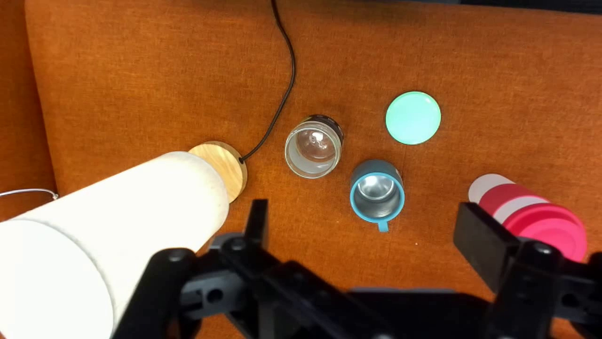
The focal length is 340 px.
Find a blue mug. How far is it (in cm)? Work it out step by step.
Location: (376, 212)
Endpoints: (360, 217), (393, 166)
Apparent span = sqrt((393 - 360)^2 + (217 - 166)^2) = 61 px
True span ≈ 9.9 cm
Depth = focal length * true span / apparent span = 340 * 9.9 / 61 = 55.2 cm
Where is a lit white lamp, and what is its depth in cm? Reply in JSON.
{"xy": [141, 221], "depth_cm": 36.1}
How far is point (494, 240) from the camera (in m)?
0.13
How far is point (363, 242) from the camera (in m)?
0.66
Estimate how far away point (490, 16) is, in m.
0.53
